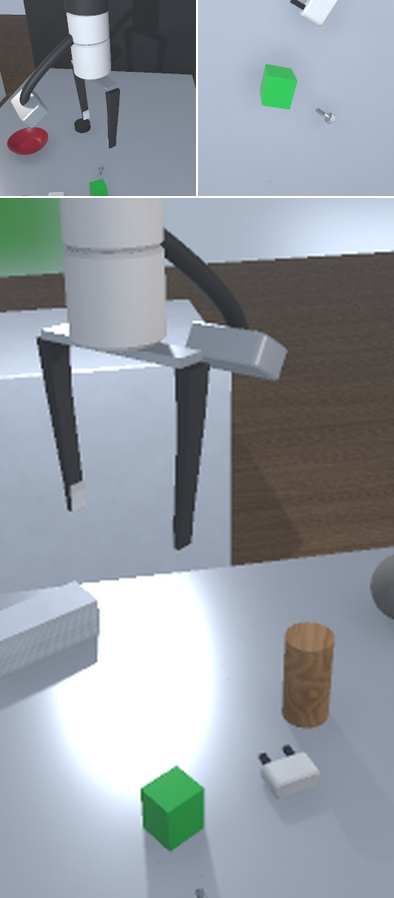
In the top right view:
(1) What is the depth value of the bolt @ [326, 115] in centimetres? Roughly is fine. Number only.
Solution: 36
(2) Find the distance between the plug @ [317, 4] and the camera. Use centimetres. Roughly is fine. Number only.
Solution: 30
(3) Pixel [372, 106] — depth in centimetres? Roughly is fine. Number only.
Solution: 38
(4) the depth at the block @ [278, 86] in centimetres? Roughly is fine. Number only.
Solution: 30
